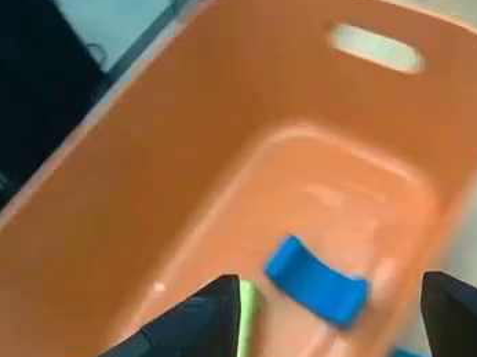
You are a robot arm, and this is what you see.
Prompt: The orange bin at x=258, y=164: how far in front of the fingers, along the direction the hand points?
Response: 24.6cm

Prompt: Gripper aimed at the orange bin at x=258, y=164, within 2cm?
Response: no

